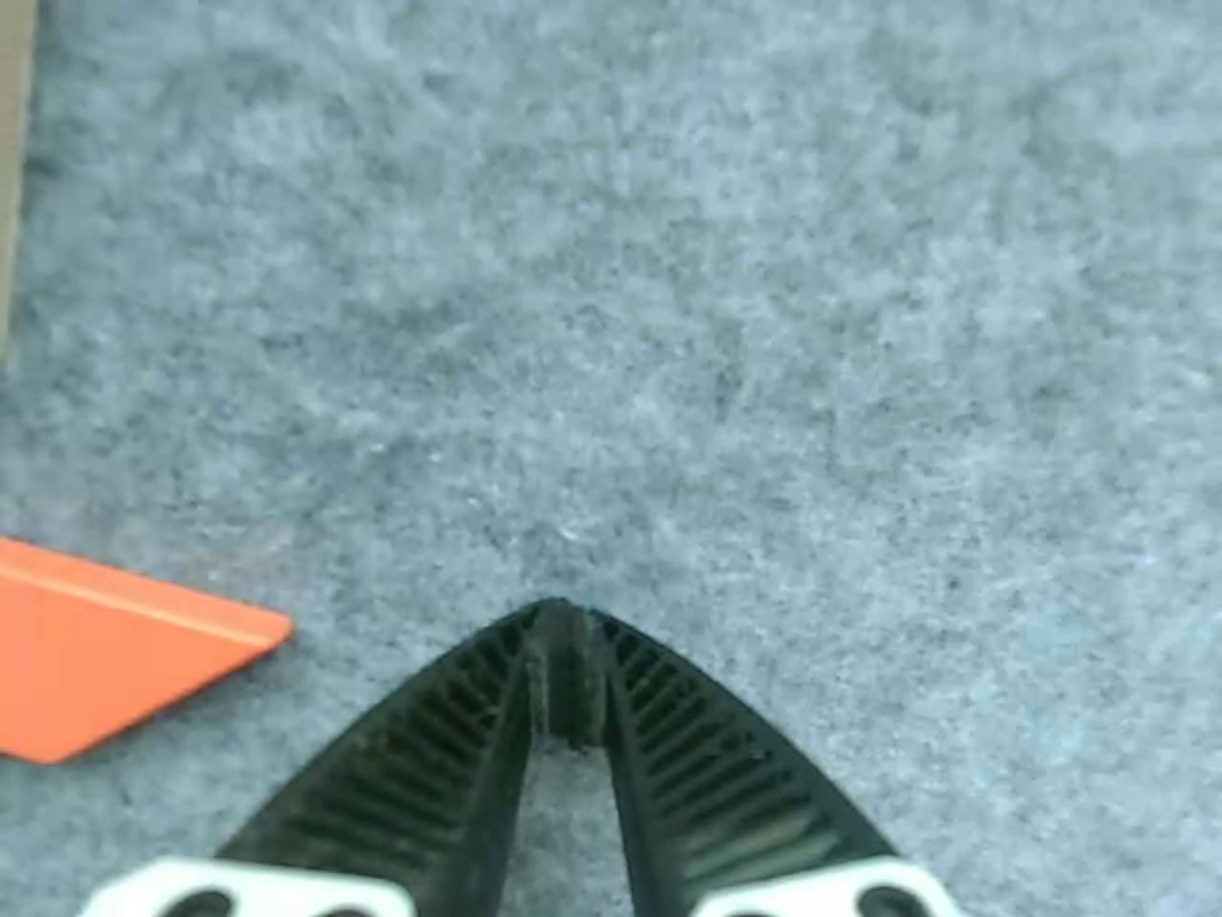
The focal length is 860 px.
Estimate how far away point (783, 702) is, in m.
0.119
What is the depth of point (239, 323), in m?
0.109
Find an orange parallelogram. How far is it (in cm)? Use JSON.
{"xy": [104, 644], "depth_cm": 10.7}
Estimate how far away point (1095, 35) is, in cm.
10.3
